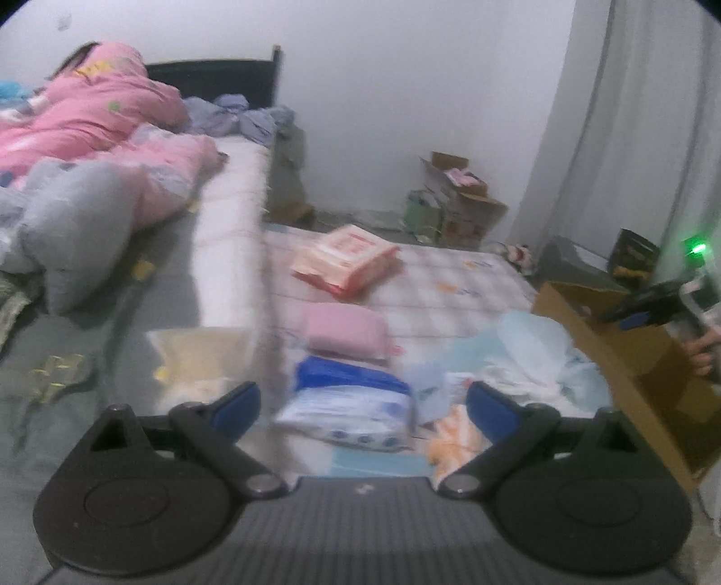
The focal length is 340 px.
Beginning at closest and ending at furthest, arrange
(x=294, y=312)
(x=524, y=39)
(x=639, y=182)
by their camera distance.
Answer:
(x=294, y=312) < (x=639, y=182) < (x=524, y=39)

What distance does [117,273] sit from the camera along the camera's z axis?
1.290 feet

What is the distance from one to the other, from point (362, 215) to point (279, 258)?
4.902 feet

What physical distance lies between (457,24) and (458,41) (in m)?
0.121

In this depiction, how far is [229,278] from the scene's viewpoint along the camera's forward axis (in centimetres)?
39.4

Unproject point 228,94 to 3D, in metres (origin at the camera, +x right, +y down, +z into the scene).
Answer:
(-0.719, -1.106, 1.412)

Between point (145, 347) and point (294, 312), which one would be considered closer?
point (145, 347)

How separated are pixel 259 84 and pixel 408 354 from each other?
1.687 m

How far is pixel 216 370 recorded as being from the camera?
243 millimetres

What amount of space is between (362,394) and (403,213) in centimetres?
184.3

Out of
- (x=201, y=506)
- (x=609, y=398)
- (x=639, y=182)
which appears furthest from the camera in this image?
(x=639, y=182)

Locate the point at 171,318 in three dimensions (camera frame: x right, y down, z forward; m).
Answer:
(-0.221, 0.017, 0.338)

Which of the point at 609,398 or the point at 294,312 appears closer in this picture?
the point at 609,398

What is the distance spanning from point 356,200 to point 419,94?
2.514 ft

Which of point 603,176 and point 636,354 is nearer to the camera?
point 636,354

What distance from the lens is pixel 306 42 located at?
1385 mm

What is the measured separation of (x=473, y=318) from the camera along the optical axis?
0.545 meters

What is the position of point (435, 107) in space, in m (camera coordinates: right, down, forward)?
(0.422, -1.170, 1.726)

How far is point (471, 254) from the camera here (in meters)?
0.766

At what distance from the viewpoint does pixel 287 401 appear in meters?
0.339

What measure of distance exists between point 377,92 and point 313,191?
2.296 ft

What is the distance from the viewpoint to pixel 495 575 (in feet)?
0.112

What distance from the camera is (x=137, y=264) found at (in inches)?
16.41
